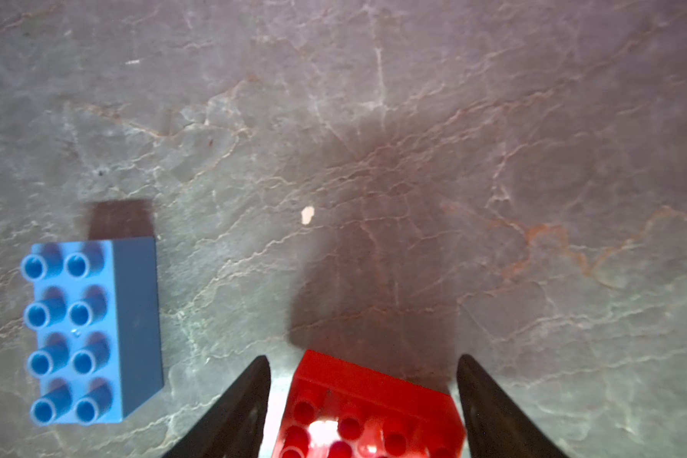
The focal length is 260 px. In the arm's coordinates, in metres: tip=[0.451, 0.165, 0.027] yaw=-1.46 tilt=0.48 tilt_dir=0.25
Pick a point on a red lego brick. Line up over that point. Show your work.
Red lego brick: at (357, 415)
Spot straight below the gripper: (367, 354)
Gap right in the picture ≈ -0.002 m
Gap up in the picture ≈ -0.010 m
Picture right, in the arm's axes = (cos(yaw), sin(yaw)) = (cos(-1.46), sin(-1.46)) = (0.111, -0.994)
Picture up, in the arm's axes = (-sin(yaw), cos(yaw)) = (0.994, 0.111)
Move = gap right × picture right + gap up × picture up = -0.002 × (0.111, -0.994) + (-0.010) × (0.994, 0.111) = (-0.010, 0.001) m
New position = tip + move = (0.451, 0.165) + (-0.010, 0.001) = (0.441, 0.166) m
Length of the move = √((-0.010)² + 0.001²) = 0.010 m
Lined up already (within 0.02 m)? 0.010 < 0.02, so yes
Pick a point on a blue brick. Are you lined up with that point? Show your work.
Blue brick: at (90, 315)
Spot straight below the gripper: (367, 354)
Gap right in the picture ≈ -0.096 m
Gap up in the picture ≈ 0.020 m
Picture right, in the arm's axes = (cos(yaw), sin(yaw)) = (cos(-1.46), sin(-1.46)) = (0.111, -0.994)
Picture up, in the arm's axes = (-sin(yaw), cos(yaw)) = (0.994, 0.111)
Move = gap right × picture right + gap up × picture up = -0.096 × (0.111, -0.994) + 0.020 × (0.994, 0.111) = (0.009, 0.098) m
New position = tip + move = (0.451, 0.165) + (0.009, 0.098) = (0.460, 0.263) m
Length of the move = √(0.009² + 0.098²) = 0.098 m
Lined up (within 0.02 m)? 0.098 ≥ 0.02, so no
